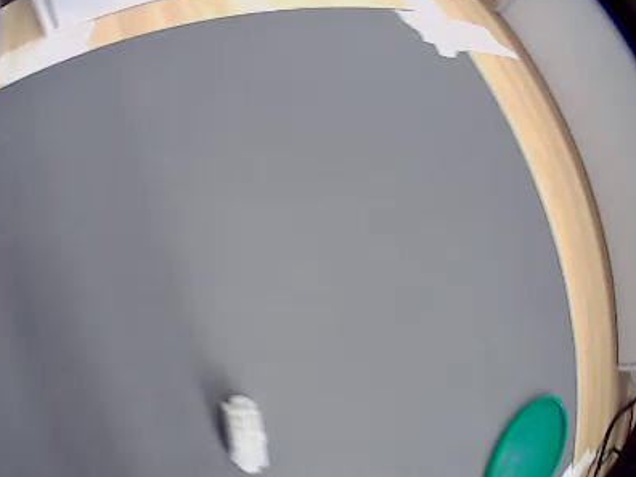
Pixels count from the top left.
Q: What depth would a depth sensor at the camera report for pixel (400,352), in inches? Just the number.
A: 7.8
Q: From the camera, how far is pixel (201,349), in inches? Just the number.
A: 6.8
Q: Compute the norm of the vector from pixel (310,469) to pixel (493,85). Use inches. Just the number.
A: 10.3
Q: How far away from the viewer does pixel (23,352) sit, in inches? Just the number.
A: 5.9
